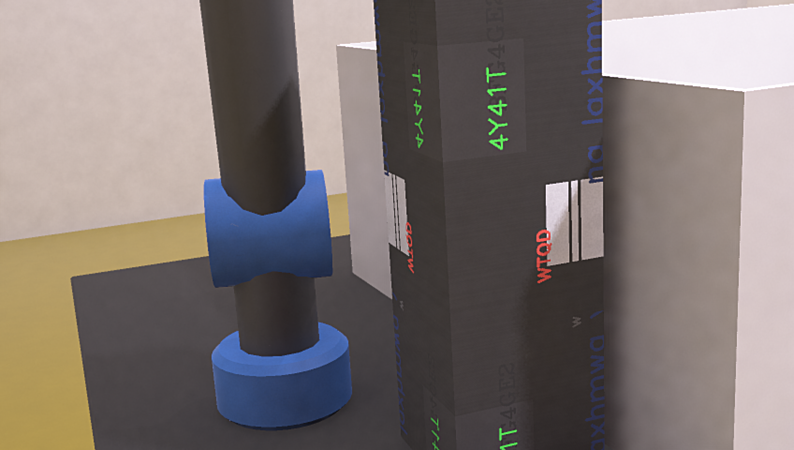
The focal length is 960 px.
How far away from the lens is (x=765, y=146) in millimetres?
341

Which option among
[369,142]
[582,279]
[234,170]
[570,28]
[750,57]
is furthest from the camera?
[750,57]

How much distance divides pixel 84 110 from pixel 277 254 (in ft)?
11.435

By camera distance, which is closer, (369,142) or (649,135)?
(649,135)

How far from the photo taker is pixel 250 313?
1.576 ft

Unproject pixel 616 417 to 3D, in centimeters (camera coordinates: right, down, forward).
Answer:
(9.9, 8.7, 43.5)

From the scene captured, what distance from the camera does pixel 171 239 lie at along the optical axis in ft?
11.785

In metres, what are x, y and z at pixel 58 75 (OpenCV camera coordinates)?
(-1.285, -0.567, 3.663)

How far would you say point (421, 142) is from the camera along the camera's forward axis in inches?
15.09

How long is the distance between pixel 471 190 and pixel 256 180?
0.410 feet

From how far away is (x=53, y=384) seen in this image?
2317 millimetres

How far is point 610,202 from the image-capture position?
16.28 inches

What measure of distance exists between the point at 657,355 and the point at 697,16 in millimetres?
489

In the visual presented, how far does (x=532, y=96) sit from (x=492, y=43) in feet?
0.088

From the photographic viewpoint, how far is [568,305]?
1.310 feet

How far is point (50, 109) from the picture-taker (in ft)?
12.064

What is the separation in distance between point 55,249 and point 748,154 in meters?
3.494

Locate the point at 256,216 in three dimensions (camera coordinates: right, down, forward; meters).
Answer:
(-0.067, -0.004, 0.461)

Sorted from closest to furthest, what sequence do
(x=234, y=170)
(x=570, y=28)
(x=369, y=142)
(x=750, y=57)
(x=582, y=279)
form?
(x=570, y=28)
(x=582, y=279)
(x=234, y=170)
(x=369, y=142)
(x=750, y=57)

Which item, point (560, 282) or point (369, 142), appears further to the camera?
point (369, 142)

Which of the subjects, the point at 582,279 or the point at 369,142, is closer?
the point at 582,279

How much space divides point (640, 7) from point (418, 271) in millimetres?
4416

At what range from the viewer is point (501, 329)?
391 millimetres
